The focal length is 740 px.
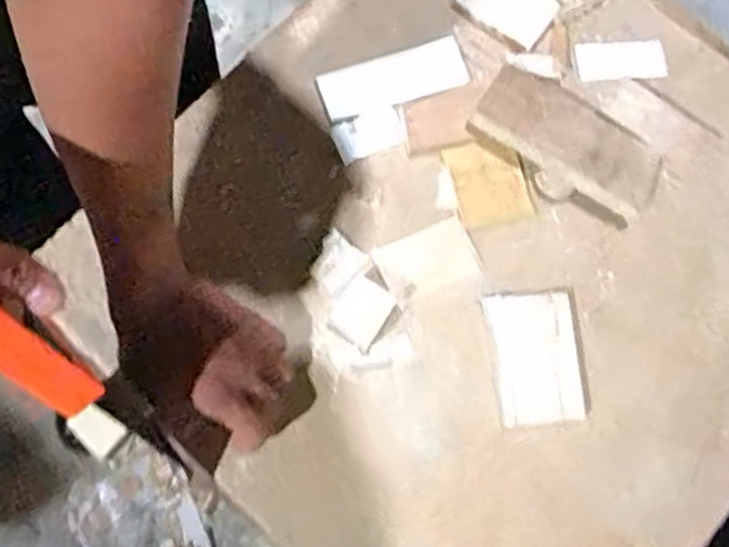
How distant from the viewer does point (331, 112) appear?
0.60m

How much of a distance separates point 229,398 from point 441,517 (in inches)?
7.08

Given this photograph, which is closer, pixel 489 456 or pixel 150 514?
pixel 489 456

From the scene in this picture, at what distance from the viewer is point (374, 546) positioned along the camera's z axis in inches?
21.01

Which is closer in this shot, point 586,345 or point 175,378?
point 175,378

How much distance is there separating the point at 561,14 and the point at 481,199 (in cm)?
18.8

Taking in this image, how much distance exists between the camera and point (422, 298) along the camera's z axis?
57.9cm

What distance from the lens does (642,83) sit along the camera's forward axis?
2.042ft

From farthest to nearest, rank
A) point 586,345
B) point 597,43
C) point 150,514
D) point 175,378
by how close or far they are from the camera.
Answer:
1. point 150,514
2. point 597,43
3. point 586,345
4. point 175,378

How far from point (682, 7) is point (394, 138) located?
0.28 m

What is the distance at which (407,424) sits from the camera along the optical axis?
55.5 centimetres

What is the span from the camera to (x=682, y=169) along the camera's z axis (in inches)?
23.73

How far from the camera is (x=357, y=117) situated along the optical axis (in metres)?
0.60

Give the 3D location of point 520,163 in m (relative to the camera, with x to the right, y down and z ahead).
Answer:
(0.126, -0.089, 0.600)

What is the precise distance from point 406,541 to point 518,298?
20.0 centimetres

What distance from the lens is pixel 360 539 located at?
0.54 metres

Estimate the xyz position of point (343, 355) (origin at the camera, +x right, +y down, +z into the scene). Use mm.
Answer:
(-16, 63, 566)

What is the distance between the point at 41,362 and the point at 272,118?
1.033ft

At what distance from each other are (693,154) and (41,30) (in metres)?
0.50

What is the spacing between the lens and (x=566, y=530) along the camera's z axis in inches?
21.29

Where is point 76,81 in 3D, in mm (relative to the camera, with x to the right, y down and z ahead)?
(-134, -89, 345)

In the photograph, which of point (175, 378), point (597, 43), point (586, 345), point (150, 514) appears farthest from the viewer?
point (150, 514)
